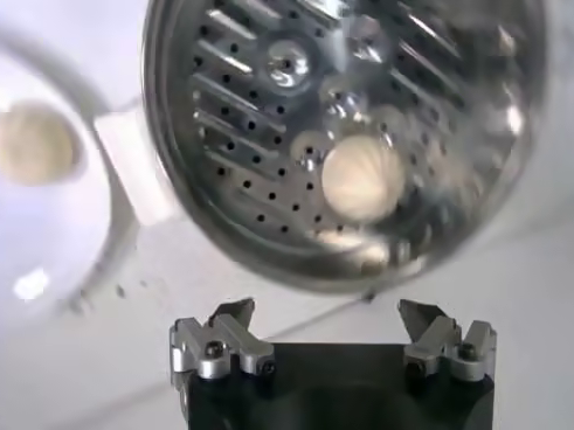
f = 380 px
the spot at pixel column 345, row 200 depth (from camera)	33.9 cm.
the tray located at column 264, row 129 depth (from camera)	34.2 cm.
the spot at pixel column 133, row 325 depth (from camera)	50.3 cm.
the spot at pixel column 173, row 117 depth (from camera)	31.6 cm.
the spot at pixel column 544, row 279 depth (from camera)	43.4 cm.
